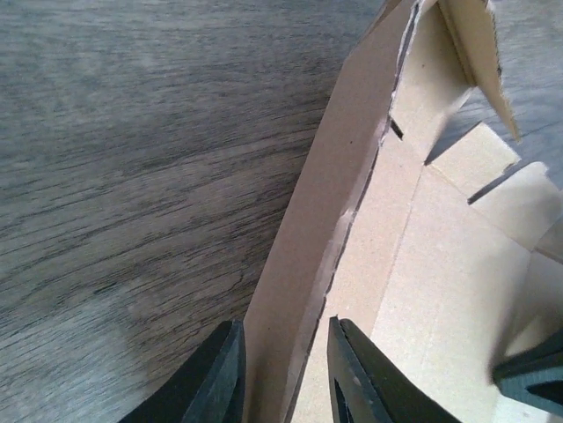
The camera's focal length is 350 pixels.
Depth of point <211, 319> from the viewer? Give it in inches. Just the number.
5.7
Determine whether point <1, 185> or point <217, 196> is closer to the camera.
point <1, 185>
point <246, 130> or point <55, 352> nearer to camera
point <55, 352>
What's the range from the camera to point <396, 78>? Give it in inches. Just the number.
4.0
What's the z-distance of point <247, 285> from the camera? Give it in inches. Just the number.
6.0
